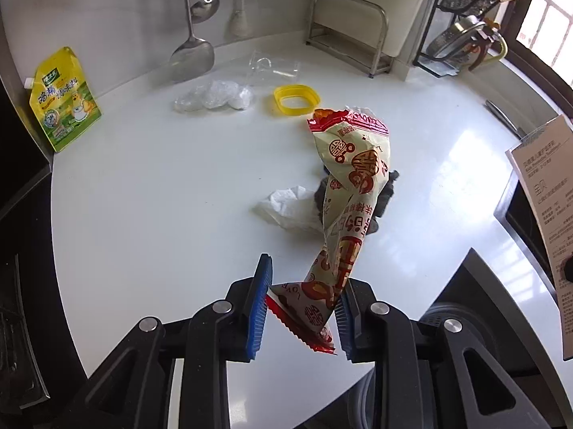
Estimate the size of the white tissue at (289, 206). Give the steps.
True size ≈ 6.7 cm
Edge pixels: (258, 203), (317, 210)
Size in the image = sqrt((317 - 258)^2 + (210 - 203)^2) = 59 px
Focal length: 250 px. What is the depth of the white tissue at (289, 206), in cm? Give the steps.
Depth = focal length * true size / size in the image = 250 * 6.7 / 59 = 28.4 cm
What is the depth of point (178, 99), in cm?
37.6
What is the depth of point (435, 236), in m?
0.280
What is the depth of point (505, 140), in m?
0.449
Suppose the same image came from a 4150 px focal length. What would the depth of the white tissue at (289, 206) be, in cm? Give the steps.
Depth = focal length * true size / size in the image = 4150 * 6.7 / 59 = 471.3 cm
